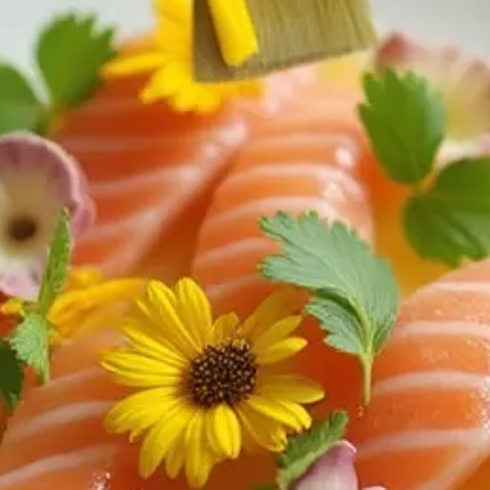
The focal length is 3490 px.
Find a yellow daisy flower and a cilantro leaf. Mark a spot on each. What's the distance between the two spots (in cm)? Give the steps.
Yellow daisy flower: at (206, 379), depth ≈ 47.6 cm
Cilantro leaf: at (336, 281), depth ≈ 47.7 cm
Difference across the image ≈ 2.2 cm
Depth difference = 47.7 - 47.6 = 0.1 cm
Distance = sqrt(difference across the image^2 + depth difference^2) = sqrt(2.2^2 + 0.1^2) = 2.2 cm
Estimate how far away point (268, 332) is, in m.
0.48
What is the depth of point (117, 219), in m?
0.51
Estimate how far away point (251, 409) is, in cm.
47.3
